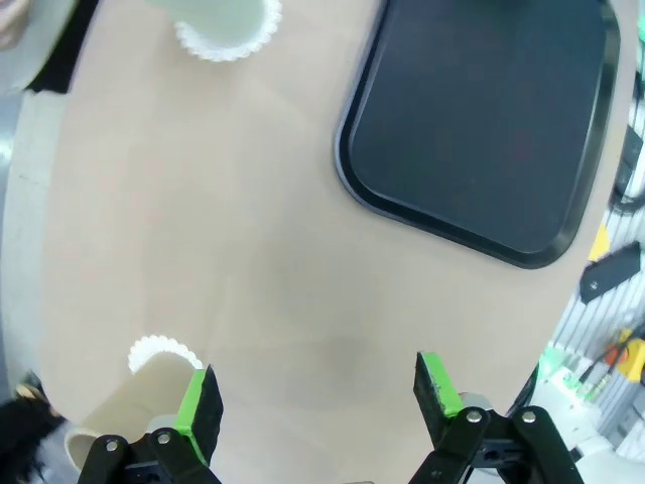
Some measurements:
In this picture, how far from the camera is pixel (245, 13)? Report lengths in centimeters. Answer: 24.4cm.
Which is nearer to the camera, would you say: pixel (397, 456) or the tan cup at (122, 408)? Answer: The tan cup at (122, 408).
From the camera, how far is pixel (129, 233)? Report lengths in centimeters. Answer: 32.4cm.
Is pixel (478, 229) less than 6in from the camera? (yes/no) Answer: No.
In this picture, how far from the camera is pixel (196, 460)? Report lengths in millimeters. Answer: 80mm.
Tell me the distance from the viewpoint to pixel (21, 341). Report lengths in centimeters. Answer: 137.8cm.
